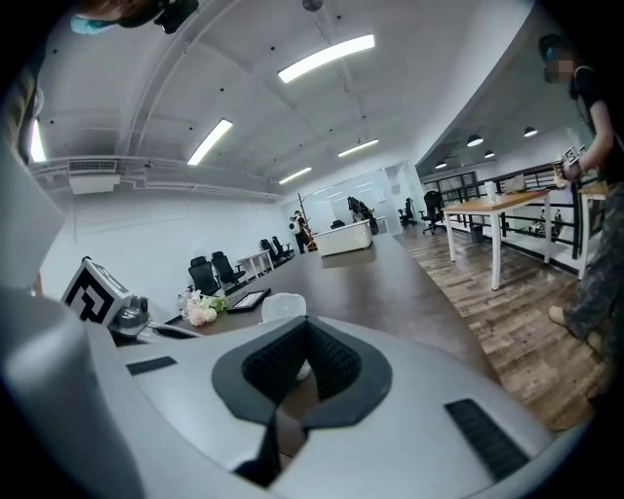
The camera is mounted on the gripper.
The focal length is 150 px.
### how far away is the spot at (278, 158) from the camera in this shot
453.9 centimetres

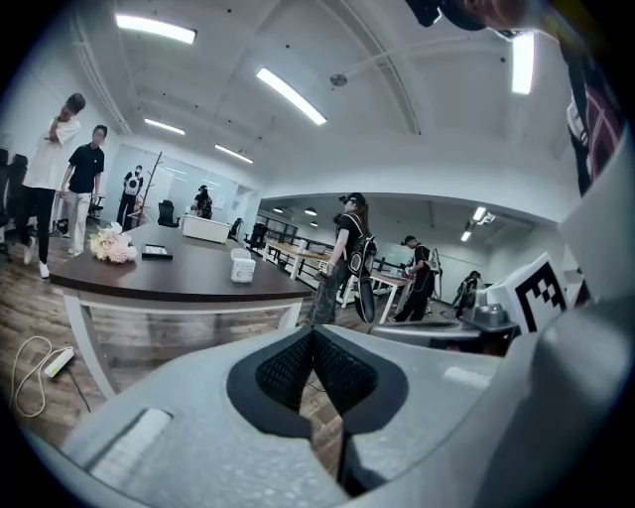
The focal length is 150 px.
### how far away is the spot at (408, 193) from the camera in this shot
213.6 centimetres

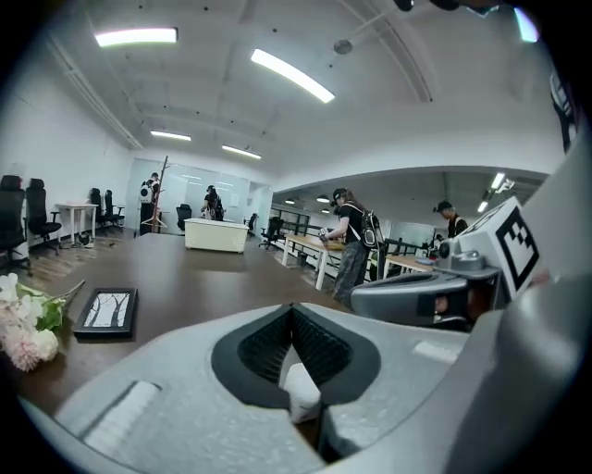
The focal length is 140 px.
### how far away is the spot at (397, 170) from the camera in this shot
187.5 centimetres

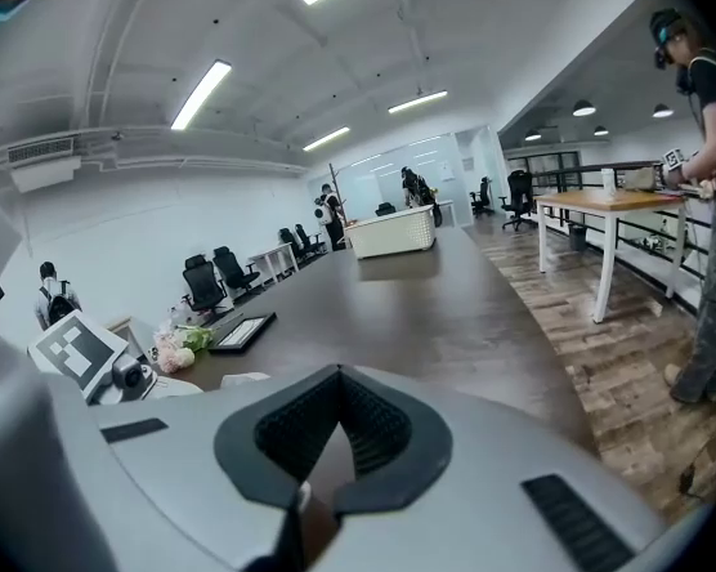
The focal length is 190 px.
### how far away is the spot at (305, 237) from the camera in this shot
488.4 centimetres

